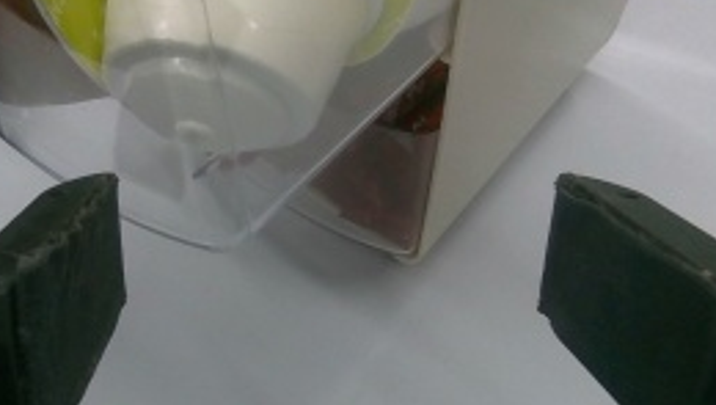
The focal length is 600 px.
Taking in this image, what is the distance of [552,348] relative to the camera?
0.210 m

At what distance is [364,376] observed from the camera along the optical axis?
7.89 inches

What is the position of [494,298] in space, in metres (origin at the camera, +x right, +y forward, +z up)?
(0.047, 0.220, -0.033)

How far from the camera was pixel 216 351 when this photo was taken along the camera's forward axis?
20.3 centimetres

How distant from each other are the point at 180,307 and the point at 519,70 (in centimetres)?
13.9

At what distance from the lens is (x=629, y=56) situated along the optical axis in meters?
0.304

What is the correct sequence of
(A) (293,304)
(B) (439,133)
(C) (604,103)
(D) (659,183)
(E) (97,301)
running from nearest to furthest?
(E) (97,301), (B) (439,133), (A) (293,304), (D) (659,183), (C) (604,103)

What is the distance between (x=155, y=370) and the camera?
0.648 feet

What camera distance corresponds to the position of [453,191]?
7.62 inches

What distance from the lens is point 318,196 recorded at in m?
0.202

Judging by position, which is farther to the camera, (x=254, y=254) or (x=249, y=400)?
(x=254, y=254)

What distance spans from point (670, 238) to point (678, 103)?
0.754 feet

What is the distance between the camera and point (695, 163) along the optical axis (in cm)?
26.2

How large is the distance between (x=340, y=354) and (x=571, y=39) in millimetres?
137

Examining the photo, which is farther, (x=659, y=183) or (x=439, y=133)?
(x=659, y=183)

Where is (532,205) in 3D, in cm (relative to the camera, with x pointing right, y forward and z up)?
(6.7, 24.5, -0.1)

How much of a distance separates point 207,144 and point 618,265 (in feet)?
0.217

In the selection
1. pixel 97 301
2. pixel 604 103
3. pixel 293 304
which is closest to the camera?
pixel 97 301

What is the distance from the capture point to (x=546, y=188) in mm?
251

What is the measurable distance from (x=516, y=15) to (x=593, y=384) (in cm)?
11.9

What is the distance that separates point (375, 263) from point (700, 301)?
0.155 meters

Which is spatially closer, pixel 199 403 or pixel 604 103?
pixel 199 403

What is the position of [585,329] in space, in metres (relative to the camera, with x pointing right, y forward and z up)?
(0.033, 0.095, -0.019)
